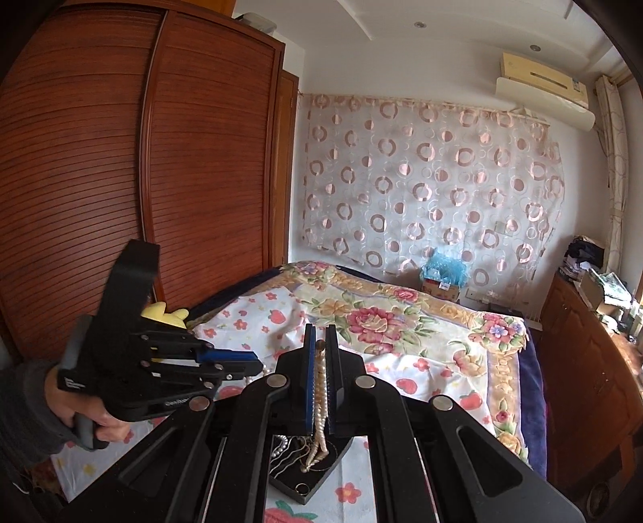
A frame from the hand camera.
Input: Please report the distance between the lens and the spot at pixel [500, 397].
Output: 0.65 m.
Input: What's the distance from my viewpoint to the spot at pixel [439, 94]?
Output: 1.41 m.
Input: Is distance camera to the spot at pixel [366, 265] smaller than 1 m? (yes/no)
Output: No.
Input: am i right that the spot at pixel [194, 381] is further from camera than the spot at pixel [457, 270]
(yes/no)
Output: No.
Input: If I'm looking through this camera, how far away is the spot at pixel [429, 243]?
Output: 1.88 m.
